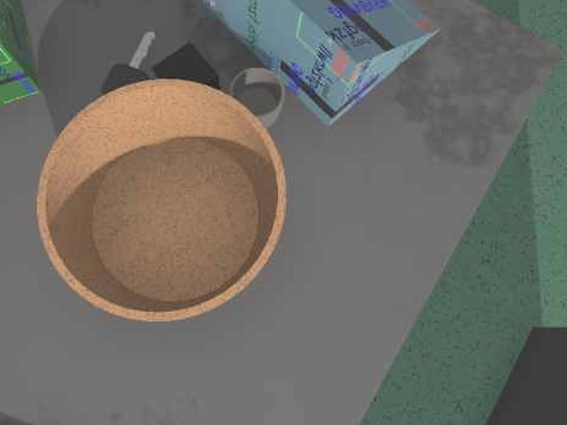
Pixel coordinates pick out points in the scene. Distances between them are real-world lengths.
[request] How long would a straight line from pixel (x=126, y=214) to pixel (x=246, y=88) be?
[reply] Around 0.114 metres.
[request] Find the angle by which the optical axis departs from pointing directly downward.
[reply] Around 13°.
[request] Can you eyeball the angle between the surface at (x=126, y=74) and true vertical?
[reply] Around 90°.
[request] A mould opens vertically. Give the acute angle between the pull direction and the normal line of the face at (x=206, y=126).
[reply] Around 82°.
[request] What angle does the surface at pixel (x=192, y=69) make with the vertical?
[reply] Around 90°.
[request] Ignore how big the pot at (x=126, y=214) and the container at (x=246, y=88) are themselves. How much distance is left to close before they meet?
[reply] Around 0.013 metres.
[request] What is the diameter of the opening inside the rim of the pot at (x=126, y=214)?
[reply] Around 0.118 metres.
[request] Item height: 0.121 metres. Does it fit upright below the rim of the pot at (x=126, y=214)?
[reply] No.
